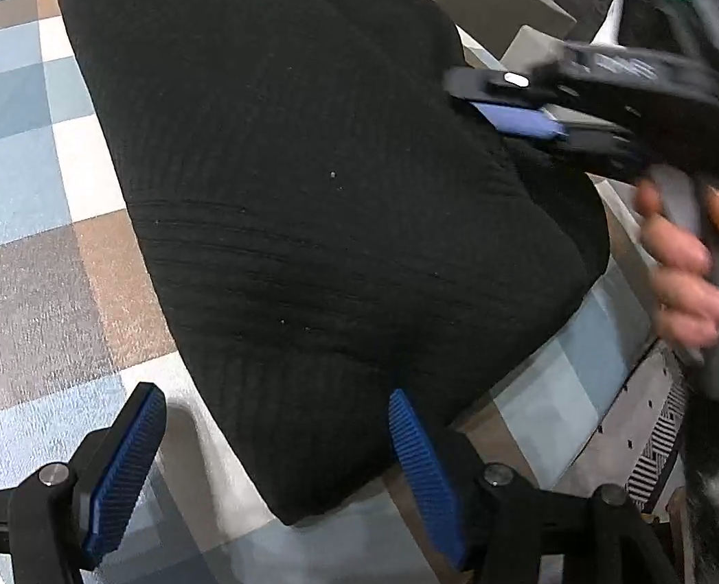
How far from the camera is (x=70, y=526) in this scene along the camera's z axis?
5.6 cm

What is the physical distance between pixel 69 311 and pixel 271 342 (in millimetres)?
85

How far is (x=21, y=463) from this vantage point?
0.349 ft

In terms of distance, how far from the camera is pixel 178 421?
14.2 cm

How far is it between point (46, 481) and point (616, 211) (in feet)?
1.663

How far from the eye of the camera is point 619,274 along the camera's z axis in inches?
13.35

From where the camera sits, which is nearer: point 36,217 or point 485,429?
point 36,217

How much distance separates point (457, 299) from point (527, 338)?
1.84 inches

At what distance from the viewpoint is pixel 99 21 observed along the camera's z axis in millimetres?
188

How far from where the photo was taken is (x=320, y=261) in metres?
0.163

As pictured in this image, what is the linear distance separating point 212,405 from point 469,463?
8.9 centimetres

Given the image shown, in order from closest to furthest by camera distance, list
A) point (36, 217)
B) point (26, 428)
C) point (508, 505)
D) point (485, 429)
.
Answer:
point (508, 505) < point (26, 428) < point (36, 217) < point (485, 429)

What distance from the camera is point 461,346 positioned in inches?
7.07

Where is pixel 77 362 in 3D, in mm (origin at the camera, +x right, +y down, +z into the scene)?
(-106, 28, 134)

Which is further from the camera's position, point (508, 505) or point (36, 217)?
point (36, 217)

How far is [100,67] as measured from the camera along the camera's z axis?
0.176 meters

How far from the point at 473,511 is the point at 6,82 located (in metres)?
0.319

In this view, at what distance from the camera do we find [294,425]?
140 mm

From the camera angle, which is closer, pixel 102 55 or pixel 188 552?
pixel 188 552

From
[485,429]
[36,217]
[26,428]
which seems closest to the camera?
[26,428]

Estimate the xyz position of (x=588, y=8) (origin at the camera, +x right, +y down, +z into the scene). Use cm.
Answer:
(112.3, -123.1, 138.4)

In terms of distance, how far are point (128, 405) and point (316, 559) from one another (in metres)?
0.096

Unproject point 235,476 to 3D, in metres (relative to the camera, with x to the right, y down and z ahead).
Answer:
(-0.044, 0.070, 0.142)
